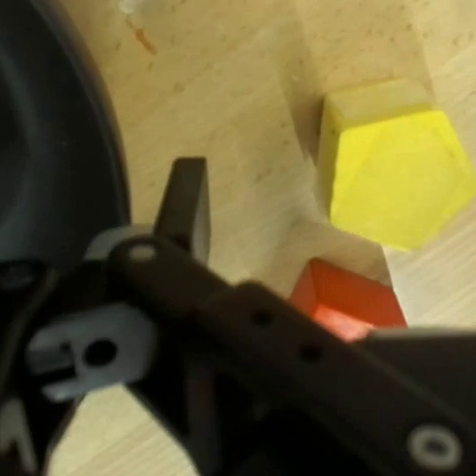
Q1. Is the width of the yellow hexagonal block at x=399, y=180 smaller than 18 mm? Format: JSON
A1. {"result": false}

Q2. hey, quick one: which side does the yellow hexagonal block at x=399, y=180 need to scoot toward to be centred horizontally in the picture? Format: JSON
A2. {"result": "left"}

